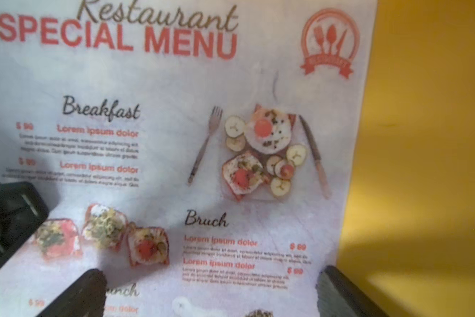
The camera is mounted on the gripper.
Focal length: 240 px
**Question:** Tell me the sideways offset of the yellow tray seen at [451, 238] relative to the end effector. A rough figure will do. Spell it out.
**Answer:** Right: seventy-five millimetres

**Question:** What is the full left/right, up/down, forward/back move of the jaws toward the paper seen at [123, 68]? A rough figure will do. Spell it out.
**Answer:** Left: thirty-two millimetres, up: seventy-four millimetres, forward: twenty-nine millimetres

**Question:** Using the camera on my hand, how far up or down is the yellow tray seen at [451, 238] from where I point? A rough figure will do. Spell it out.
**Answer:** Up: thirty-one millimetres

